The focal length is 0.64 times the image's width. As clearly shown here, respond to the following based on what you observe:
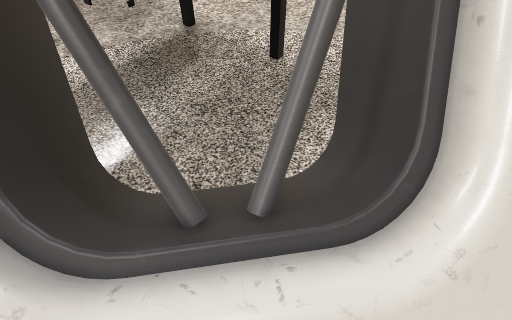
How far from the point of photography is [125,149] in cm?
142.5

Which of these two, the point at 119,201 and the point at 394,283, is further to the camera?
the point at 119,201

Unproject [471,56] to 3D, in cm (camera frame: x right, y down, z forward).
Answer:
(9.1, -4.4, 13.9)

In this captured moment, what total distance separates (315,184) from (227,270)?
0.322 feet

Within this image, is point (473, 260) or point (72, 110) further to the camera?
point (72, 110)

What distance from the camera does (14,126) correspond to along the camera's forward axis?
0.518ft

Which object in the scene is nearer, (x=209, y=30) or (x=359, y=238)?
(x=359, y=238)

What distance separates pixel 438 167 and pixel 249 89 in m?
1.615

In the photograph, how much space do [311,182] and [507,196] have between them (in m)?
0.114

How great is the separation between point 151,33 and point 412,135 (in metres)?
2.263

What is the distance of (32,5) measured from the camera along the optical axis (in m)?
0.212

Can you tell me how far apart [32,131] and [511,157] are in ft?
0.724

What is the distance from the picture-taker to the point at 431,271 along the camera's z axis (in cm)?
13.3

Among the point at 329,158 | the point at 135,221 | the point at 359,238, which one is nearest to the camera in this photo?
the point at 359,238

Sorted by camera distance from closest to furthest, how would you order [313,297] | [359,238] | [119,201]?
[313,297], [359,238], [119,201]

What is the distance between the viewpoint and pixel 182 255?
0.483 ft

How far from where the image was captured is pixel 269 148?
0.176 metres

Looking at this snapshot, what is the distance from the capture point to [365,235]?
0.513ft

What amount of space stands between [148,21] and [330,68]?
4.226 feet

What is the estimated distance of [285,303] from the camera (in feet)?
0.425

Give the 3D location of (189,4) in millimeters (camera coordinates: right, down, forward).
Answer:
(-423, -989, 2109)

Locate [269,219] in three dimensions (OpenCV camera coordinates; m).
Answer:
(0.007, 0.031, 0.170)

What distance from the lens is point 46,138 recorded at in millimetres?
183
